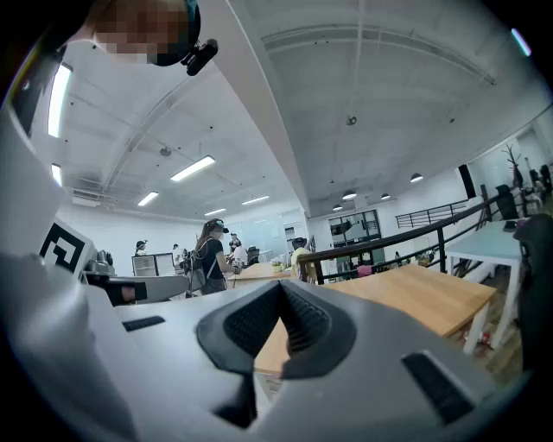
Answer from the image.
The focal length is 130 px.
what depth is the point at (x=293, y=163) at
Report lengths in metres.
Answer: About 1.73 metres.
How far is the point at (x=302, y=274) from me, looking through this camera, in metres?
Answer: About 1.16 metres.
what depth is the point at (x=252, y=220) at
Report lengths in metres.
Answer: About 6.09 metres.
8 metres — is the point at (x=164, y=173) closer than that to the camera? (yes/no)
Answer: Yes.
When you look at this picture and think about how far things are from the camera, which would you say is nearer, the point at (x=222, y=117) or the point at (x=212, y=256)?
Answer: The point at (x=212, y=256).
